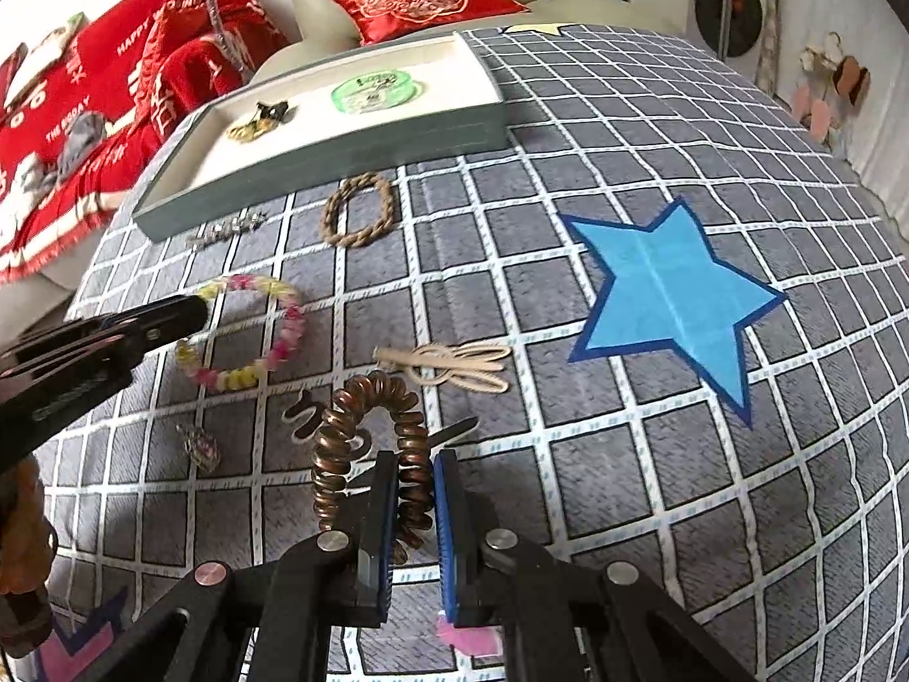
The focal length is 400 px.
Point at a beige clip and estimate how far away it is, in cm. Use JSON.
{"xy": [455, 365], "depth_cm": 16.3}
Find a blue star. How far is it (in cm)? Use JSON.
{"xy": [670, 295], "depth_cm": 15.7}
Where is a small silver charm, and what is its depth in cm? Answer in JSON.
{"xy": [199, 445], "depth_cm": 17.3}
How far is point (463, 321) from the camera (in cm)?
17.4
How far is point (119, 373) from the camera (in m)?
0.113
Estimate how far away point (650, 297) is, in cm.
15.9
